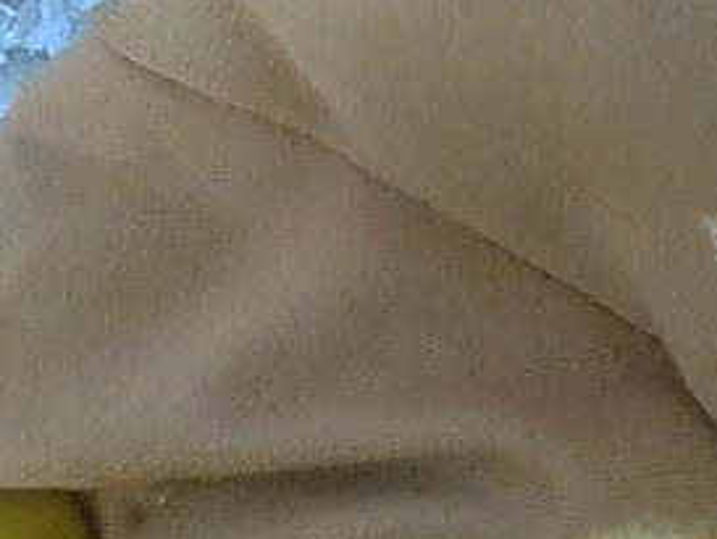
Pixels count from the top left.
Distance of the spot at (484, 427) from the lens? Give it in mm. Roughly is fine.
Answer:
80 mm
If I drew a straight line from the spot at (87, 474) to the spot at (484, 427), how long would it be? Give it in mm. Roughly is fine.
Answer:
31 mm
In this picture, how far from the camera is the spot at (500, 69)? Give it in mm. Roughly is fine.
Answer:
76 mm
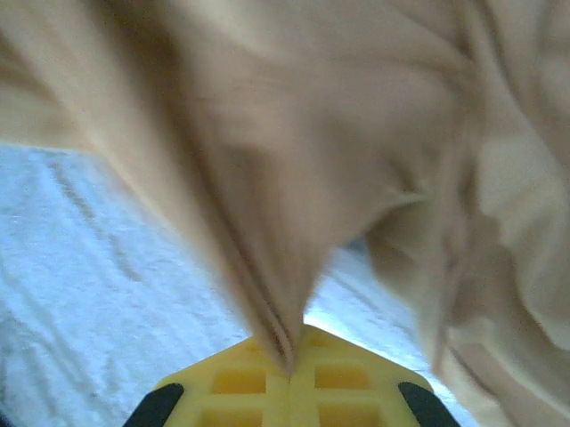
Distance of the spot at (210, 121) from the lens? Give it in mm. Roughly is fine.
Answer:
157 mm
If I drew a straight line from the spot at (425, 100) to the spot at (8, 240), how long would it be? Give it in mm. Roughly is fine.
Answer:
310 mm
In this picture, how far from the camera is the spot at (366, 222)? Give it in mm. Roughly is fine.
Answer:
131 mm
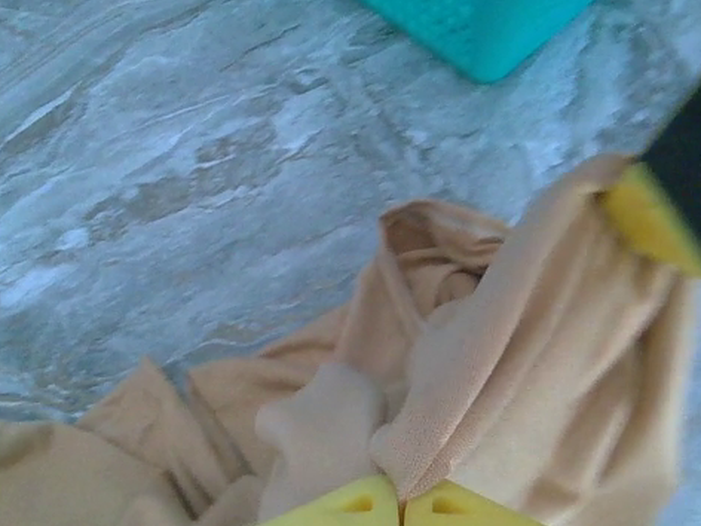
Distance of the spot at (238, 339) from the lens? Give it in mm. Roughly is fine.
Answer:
296 mm
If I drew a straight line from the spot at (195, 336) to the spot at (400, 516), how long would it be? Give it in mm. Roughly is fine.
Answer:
238 mm
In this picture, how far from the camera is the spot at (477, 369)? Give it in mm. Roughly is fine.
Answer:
93 mm
